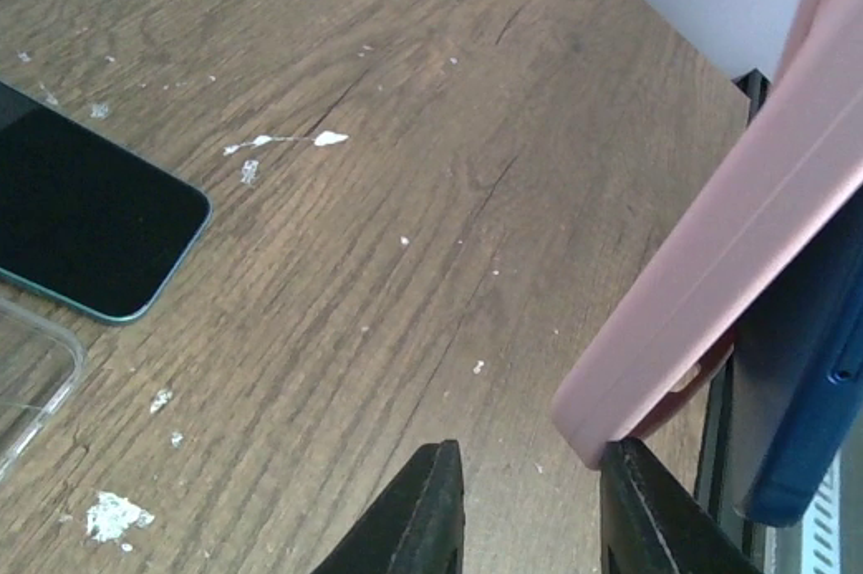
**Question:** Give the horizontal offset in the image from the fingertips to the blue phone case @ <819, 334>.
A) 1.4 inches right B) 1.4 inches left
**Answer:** A) 1.4 inches right

